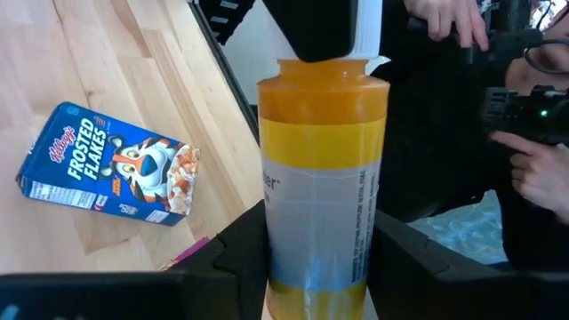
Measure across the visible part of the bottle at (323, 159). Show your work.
True span ≈ 2.9 cm
Edge pixels: (263, 162), (380, 158)
Span in the image = √((380 - 263)² + (162 - 158)²) = 117 px
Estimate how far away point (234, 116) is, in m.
0.406
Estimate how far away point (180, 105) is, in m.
0.356
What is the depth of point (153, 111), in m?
0.329
